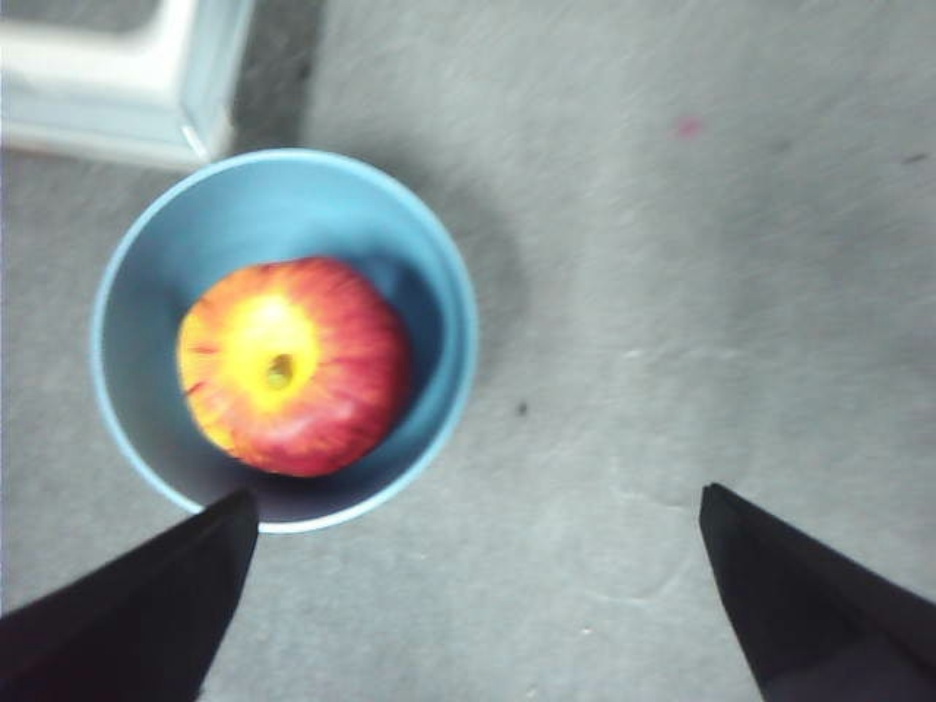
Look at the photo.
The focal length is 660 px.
am I lined up on the apple to within 3cm
(Y/N)

N

From the tips of the fingers, how far is it to the bowl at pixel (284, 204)?

roughly 15.9cm

What is the remaining forward travel for the fingers to reach the apple?

roughly 8.1cm

